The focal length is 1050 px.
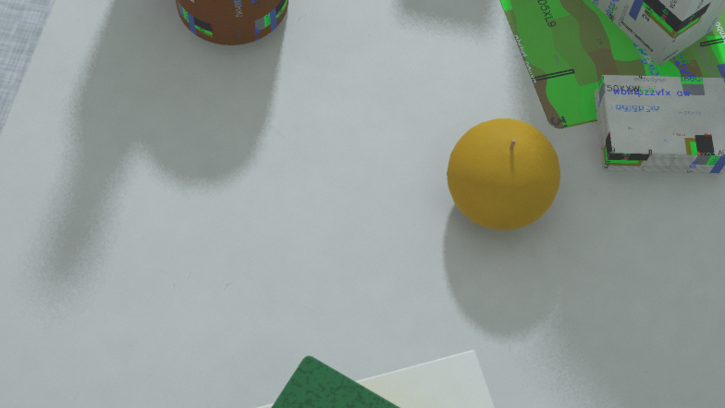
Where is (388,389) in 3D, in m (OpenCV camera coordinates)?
(0.012, 0.082, 0.463)

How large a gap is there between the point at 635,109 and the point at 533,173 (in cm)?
11.9

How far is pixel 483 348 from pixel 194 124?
0.859 ft

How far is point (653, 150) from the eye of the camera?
0.73 m

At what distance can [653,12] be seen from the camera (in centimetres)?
76.5

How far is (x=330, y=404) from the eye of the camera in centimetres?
42.5

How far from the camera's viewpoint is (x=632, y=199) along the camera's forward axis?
29.20 inches

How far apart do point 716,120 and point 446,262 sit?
0.718 ft

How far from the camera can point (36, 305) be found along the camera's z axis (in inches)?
27.22

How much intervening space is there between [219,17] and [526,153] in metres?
0.24

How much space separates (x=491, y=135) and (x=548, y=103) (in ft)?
0.36

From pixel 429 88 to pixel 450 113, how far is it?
0.086 ft

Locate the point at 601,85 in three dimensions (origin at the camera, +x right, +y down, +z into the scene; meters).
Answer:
(0.173, -0.086, 0.758)

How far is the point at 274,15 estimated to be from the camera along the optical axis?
77.8cm

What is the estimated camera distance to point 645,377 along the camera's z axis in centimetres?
68.1

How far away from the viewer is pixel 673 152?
28.67 inches

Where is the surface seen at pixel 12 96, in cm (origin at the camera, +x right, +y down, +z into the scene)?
(-52.0, -15.9, 156.3)

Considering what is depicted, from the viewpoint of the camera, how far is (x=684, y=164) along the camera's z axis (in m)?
0.74
